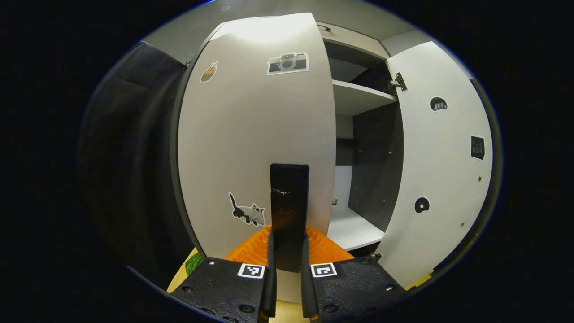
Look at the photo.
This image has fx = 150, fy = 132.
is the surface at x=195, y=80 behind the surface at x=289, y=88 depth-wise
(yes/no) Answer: Yes
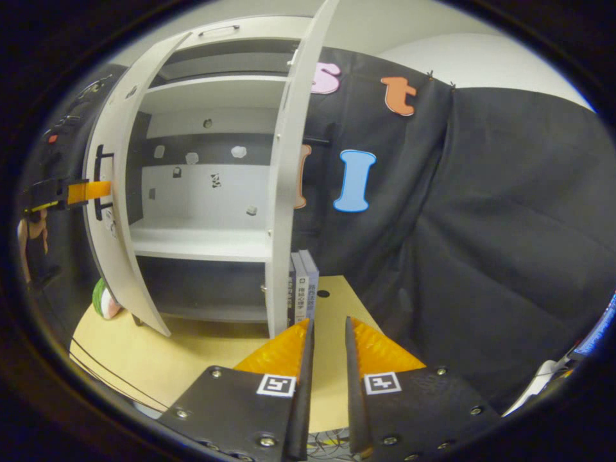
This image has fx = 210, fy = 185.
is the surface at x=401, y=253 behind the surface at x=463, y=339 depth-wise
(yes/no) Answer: Yes
